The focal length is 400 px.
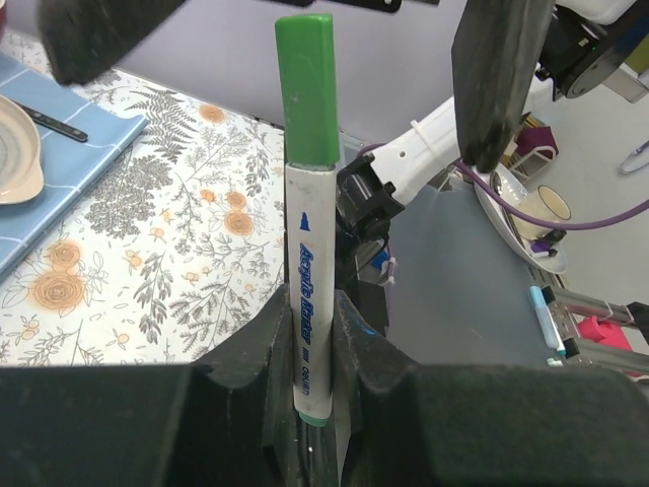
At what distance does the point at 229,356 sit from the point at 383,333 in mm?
472

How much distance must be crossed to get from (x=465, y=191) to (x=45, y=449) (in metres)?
0.912

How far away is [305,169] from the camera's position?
96 millimetres

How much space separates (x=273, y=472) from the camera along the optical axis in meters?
0.077

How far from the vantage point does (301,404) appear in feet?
0.411

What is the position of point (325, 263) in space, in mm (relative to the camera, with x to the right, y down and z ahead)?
(2, 4, 106)

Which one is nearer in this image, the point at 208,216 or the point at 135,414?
the point at 135,414

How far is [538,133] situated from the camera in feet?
8.216

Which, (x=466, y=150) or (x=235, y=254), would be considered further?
(x=235, y=254)

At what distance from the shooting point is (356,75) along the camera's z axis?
2.195ft

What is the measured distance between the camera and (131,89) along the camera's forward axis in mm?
578

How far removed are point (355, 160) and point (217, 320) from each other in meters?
0.243

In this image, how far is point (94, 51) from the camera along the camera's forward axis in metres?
0.078

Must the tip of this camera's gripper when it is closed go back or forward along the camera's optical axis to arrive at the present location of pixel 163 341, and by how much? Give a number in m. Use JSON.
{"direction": "forward", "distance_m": 0.248}

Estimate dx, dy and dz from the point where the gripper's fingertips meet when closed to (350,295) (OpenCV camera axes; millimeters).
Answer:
(47, 48, 392)

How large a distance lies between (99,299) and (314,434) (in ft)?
0.847

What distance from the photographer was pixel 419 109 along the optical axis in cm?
72.7

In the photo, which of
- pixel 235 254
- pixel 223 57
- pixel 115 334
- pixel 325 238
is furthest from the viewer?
pixel 223 57

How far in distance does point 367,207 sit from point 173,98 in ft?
1.198

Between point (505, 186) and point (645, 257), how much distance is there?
152.3 cm

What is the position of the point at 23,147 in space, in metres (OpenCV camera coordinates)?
(-0.322, -0.109, 0.432)

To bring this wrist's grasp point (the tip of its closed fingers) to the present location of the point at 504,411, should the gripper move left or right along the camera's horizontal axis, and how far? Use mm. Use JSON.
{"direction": "right", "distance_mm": 16}

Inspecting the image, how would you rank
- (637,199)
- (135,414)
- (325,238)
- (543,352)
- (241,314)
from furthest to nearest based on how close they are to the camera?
(637,199) > (543,352) > (241,314) > (325,238) > (135,414)

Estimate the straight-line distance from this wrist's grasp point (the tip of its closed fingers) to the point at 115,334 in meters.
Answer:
0.308

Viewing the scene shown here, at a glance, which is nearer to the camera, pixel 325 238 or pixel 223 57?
pixel 325 238

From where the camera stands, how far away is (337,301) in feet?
0.402

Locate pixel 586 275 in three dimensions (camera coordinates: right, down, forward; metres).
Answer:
(1.449, 0.152, 2.111)
